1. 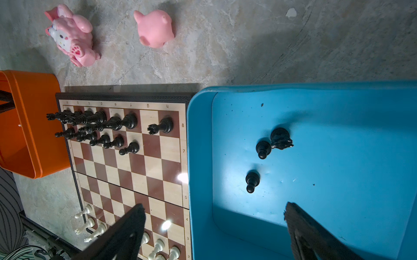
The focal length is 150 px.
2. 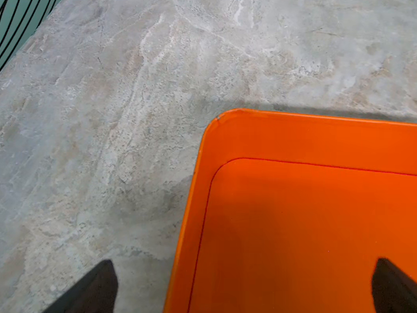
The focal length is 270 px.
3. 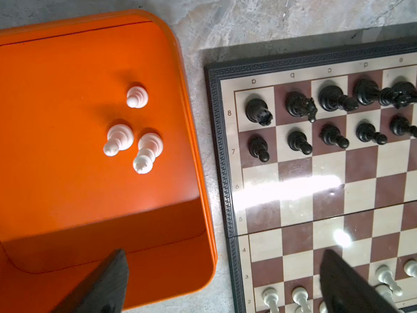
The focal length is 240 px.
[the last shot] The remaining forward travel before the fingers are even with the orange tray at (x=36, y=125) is 10.5 cm.
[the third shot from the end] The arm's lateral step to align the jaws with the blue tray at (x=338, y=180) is 11.9 cm to the right.
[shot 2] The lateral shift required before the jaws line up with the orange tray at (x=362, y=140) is 6.9 cm to the right.
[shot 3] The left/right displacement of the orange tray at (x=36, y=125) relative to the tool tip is 14.2 cm to the left.
